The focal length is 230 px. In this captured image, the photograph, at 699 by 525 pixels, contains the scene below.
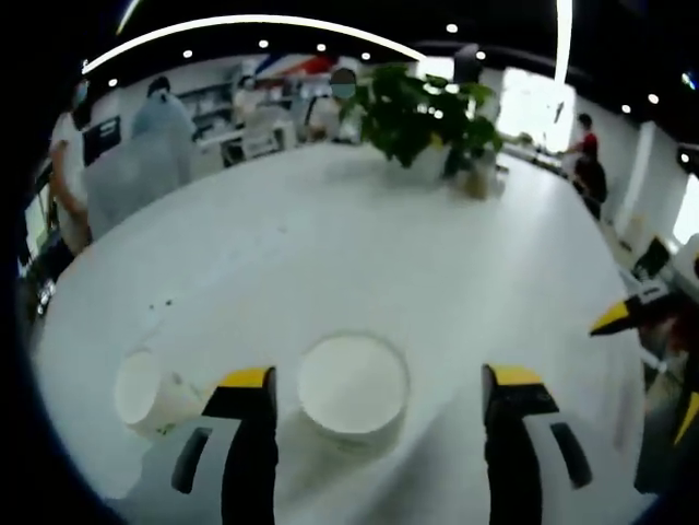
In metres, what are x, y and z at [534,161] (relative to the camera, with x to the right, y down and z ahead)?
(1.937, -1.300, 2.095)

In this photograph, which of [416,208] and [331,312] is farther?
[416,208]

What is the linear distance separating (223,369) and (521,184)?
97.3 cm

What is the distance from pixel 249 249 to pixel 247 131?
7.686 ft

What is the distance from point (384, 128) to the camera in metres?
0.427

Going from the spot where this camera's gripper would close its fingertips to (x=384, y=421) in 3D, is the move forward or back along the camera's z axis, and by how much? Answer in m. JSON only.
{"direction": "back", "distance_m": 0.044}

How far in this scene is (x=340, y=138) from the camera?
947mm

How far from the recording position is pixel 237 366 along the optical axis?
0.166 meters

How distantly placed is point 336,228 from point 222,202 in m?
0.310

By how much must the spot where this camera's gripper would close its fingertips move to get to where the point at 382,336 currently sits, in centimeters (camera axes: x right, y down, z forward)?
(1.0, 1.1, 8.2)

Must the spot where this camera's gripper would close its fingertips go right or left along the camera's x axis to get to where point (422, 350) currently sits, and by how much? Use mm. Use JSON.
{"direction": "right", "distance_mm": 45}

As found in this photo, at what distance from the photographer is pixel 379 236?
1.104ft

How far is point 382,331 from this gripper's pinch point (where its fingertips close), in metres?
0.087

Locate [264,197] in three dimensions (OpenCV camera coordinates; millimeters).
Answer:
(-236, -154, 446)

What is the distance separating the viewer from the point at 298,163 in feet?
2.193

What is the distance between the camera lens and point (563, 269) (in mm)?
306

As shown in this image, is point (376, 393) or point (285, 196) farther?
point (285, 196)

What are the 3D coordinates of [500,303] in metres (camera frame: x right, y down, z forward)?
(0.149, 0.040, 0.244)

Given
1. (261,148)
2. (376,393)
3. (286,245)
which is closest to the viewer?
(376,393)

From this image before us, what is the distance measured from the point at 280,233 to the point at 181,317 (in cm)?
19.3

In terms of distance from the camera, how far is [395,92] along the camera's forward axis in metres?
0.347

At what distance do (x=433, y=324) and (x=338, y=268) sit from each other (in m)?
0.128

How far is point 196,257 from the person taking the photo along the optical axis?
277mm

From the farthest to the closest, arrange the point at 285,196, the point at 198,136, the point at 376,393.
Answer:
the point at 198,136 > the point at 285,196 > the point at 376,393

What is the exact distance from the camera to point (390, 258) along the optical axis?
0.298 meters

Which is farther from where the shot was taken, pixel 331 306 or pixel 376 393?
pixel 331 306

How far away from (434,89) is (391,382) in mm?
513
